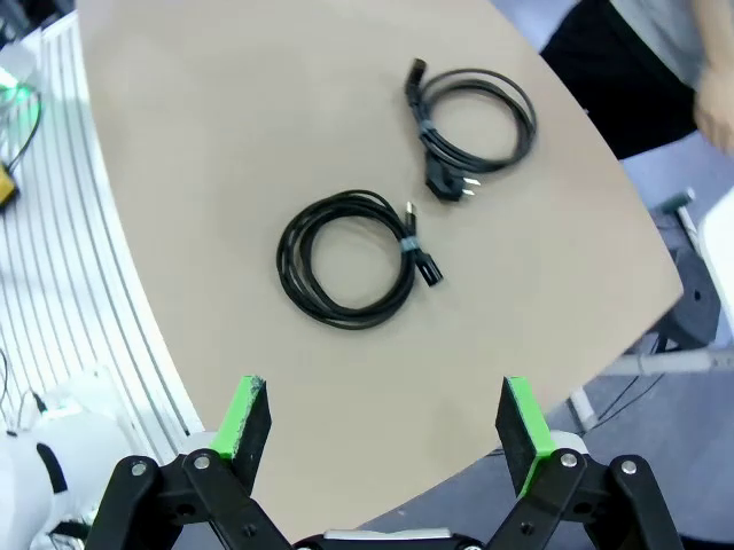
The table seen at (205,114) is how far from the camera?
Approximately 0.438 m
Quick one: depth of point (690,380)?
Approximately 1.342 m
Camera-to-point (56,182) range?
Approximately 0.552 m
